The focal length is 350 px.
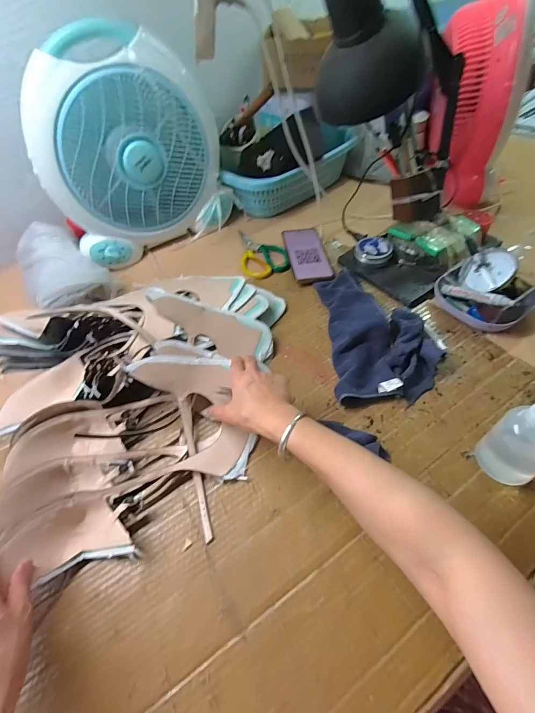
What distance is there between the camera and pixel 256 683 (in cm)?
34.2

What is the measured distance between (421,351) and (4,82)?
863mm

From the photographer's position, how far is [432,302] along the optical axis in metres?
0.625

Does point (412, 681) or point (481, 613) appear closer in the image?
point (481, 613)

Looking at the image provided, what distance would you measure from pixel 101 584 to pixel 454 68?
0.857m

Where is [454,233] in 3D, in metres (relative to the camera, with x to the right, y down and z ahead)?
(0.350, -0.230, 0.661)

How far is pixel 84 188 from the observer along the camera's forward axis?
65.9 cm

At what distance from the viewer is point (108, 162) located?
650 millimetres

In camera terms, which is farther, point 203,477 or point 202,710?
point 203,477

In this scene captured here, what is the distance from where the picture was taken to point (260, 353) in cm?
57.1

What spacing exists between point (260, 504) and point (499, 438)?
0.296 meters

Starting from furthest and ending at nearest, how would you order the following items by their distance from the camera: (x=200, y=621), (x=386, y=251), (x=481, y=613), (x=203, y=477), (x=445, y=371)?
(x=386, y=251) → (x=445, y=371) → (x=203, y=477) → (x=200, y=621) → (x=481, y=613)

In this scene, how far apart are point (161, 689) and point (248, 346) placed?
417mm

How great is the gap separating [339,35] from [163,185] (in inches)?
16.16

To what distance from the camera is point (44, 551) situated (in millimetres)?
404

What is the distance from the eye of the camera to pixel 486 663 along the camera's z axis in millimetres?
213

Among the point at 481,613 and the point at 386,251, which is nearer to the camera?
the point at 481,613

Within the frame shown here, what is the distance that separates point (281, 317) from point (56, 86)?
51.1cm

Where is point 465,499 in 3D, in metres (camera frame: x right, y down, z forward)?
(0.237, 0.171, 0.422)

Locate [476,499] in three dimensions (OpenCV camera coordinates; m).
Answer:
(0.250, 0.171, 0.421)

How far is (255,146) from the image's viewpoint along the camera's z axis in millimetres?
782

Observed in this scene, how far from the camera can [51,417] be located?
1.601 ft

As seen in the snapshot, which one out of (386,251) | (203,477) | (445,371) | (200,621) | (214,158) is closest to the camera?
(200,621)
